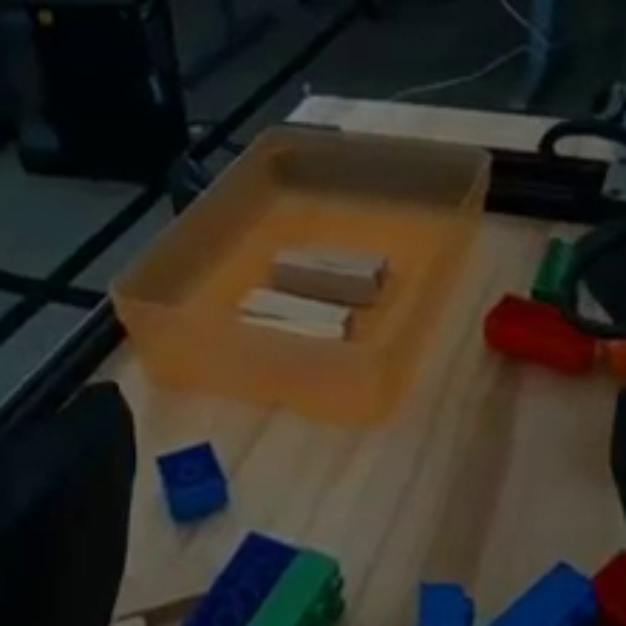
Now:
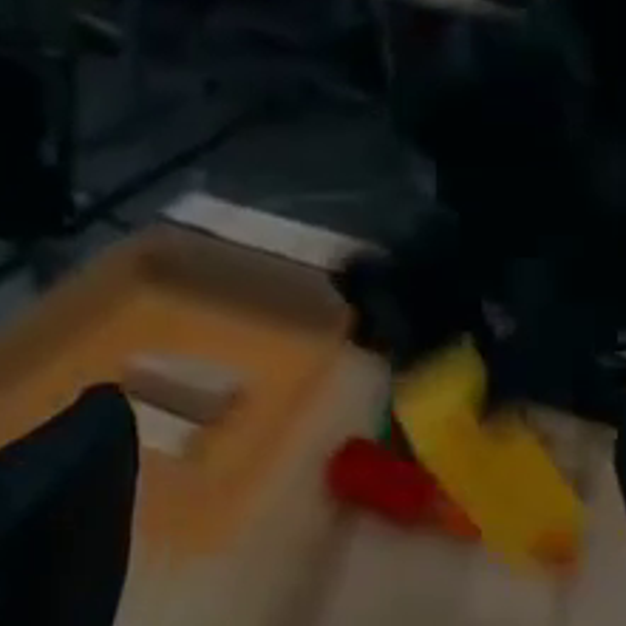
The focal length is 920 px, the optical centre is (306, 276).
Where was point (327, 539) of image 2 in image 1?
[496, 394]
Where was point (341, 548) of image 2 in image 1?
[512, 400]
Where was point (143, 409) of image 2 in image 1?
[294, 305]
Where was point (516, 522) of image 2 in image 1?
moved
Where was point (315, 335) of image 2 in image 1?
[453, 210]
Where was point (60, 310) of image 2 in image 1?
[205, 222]
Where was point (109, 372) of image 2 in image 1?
[259, 274]
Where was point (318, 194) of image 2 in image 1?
[427, 83]
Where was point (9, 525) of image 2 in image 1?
on the gripper
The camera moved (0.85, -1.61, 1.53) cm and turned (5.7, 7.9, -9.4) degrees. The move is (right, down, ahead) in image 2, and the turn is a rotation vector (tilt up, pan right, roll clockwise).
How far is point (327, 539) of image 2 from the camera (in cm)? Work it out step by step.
Same point in image 1: (496, 394)
Lens distortion: small
With the camera's turn undone = (496, 394) rotated by (-5.7, -7.9, 9.4) degrees = (340, 505)
Disparity in y = 505 - 539 = -34 px
Pixels from centre = 505 - 276 = 229 px
Depth = (focal length * move down - pixels from centre * move ahead) / disparity = (920 * (-1.61) - 229 * 1.53) / (-34) = (-1481.2 - 350.37) / (-34) = -1831.57 / (-34) = 53.9 cm
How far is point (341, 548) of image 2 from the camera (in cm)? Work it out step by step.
Same point in image 1: (512, 400)
Lens distortion: small
With the camera's turn undone = (512, 400) rotated by (-5.7, -7.9, 9.4) degrees = (355, 513)
Disparity in y = 513 - 548 = -35 px
Pixels from centre = 513 - 276 = 237 px
Depth = (focal length * move down - pixels from centre * move ahead) / disparity = (920 * (-1.61) - 237 * 1.53) / (-35) = (-1481.2 - 362.61) / (-35) = -1843.81 / (-35) = 52.7 cm
